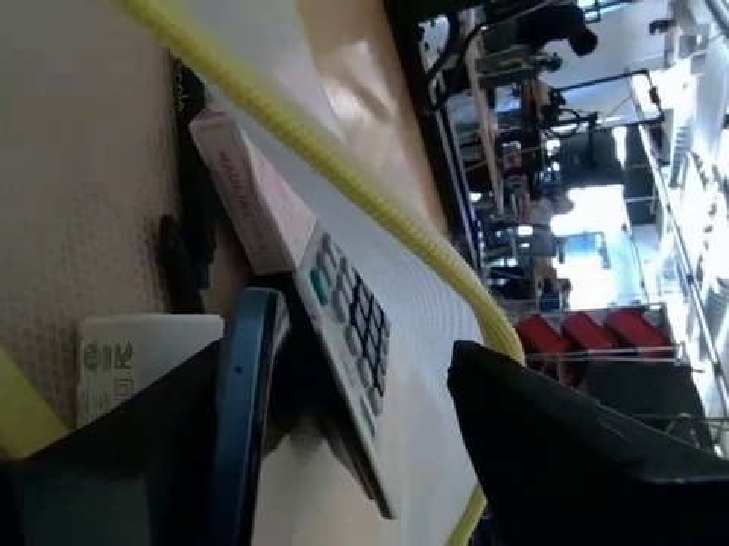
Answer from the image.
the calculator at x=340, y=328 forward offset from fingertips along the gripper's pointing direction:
100 millimetres
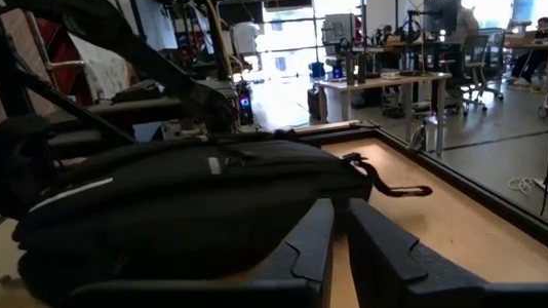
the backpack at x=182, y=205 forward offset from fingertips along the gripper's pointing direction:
204 millimetres
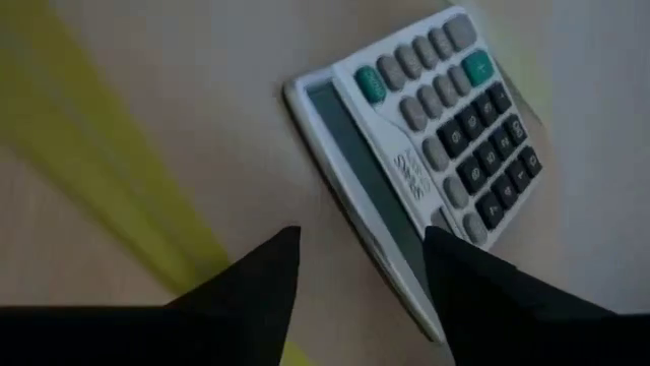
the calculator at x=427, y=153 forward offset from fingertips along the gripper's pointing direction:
92 millimetres
